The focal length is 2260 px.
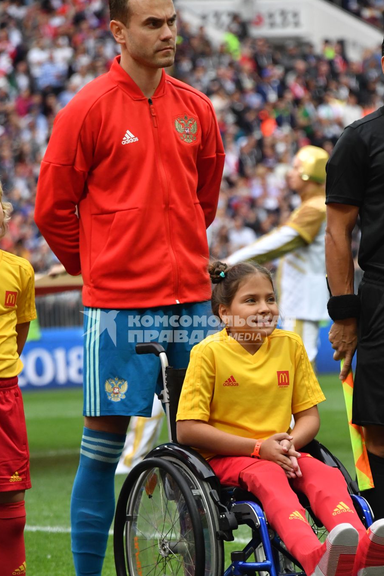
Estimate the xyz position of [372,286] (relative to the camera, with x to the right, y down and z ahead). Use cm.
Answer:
(64, 0, 800)

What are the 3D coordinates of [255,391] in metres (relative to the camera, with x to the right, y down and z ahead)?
(0.22, 0.35, 7.68)

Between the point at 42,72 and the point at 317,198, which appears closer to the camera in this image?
the point at 317,198

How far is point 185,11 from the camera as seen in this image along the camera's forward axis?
50.5m

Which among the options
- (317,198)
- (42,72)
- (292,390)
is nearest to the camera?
(292,390)

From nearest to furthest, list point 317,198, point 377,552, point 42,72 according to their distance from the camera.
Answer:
point 377,552 → point 317,198 → point 42,72

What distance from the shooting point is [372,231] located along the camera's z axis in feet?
26.2

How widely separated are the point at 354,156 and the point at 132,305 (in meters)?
0.95

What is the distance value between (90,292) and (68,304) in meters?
20.7

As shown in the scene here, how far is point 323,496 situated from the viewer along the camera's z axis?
23.3ft

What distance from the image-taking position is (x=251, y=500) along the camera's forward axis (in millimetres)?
7305

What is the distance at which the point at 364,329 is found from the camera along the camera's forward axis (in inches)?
316

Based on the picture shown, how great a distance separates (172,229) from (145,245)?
181mm

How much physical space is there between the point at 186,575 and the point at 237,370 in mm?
718

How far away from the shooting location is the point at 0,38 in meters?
41.5

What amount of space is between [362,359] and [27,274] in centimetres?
126

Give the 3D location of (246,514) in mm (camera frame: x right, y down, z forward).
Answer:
(172, 713, 7106)

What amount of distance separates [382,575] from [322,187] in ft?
26.2

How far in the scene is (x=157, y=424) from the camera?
14509 millimetres

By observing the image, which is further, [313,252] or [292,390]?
[313,252]

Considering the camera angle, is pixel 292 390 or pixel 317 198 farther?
pixel 317 198

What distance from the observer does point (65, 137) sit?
8088 mm

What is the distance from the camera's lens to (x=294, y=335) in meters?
7.91
